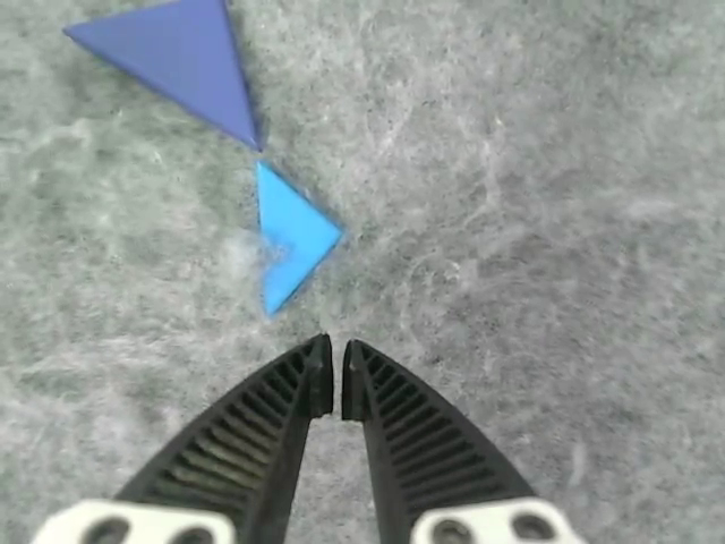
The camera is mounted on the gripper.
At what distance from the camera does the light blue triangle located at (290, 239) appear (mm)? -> 157 mm.
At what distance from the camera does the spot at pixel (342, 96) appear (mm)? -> 162 mm.
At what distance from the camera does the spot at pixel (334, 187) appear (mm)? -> 163 mm.
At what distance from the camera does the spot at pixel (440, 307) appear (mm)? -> 164 mm.
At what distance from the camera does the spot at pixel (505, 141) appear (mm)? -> 163 mm.
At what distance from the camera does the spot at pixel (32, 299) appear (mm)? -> 161 mm.
